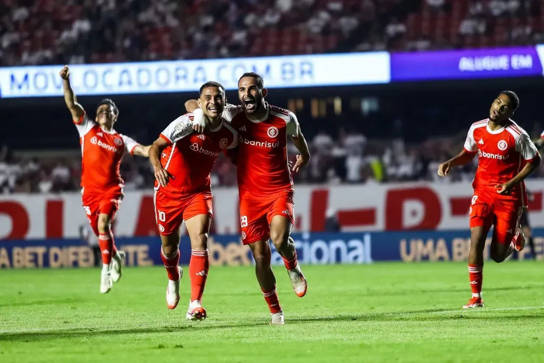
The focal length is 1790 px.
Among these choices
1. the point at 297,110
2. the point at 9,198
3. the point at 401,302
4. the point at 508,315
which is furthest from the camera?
the point at 297,110

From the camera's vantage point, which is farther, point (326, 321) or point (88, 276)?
point (88, 276)

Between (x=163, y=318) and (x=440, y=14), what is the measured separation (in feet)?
124

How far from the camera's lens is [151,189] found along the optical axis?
50.7 meters

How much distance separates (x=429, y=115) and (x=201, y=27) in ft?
26.2

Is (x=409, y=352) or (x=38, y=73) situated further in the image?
(x=38, y=73)

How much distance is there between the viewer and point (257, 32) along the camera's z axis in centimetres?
5600

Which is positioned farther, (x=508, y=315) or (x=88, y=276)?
(x=88, y=276)

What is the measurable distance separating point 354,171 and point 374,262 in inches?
299

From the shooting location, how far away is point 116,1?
58.3m

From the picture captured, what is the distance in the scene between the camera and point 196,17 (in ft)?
190

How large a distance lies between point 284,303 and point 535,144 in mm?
3724

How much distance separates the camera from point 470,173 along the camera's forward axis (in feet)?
168

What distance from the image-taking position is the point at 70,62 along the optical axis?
176ft

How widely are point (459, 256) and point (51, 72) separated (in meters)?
14.4

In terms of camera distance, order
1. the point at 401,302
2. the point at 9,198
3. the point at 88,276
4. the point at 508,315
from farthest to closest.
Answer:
the point at 9,198 > the point at 88,276 > the point at 401,302 > the point at 508,315

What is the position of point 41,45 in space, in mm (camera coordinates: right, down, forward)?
(-7331, -4319, 56906)

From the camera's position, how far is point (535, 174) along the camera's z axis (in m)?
50.2

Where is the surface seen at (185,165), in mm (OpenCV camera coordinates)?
(-876, -166, 18062)

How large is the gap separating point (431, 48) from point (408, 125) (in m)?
5.98

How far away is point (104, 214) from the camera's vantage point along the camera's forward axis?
24.9 meters

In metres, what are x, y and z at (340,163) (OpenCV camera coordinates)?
(2.05, -0.52, 53.44)

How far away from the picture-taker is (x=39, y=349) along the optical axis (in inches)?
534
